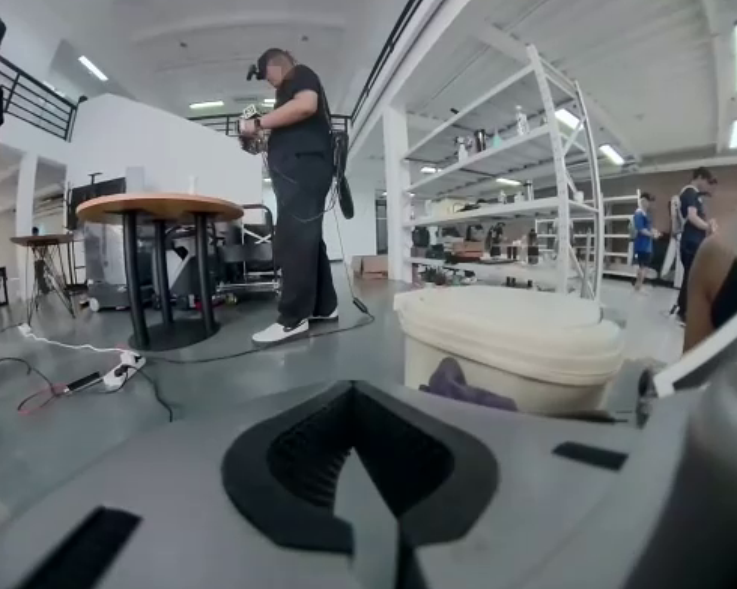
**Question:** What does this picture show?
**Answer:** A person in dark clothes stands beside a round wooden-topped table in a bright workshop, with a cream container, metal shelves and other people to the right.

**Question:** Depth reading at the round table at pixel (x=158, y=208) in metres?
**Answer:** 0.76m

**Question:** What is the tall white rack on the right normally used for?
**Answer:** Storing items on shelves

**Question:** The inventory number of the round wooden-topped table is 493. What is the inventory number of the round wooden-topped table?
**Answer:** The table's inventory number is 493.

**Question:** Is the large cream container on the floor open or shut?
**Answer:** The cream container is shut.

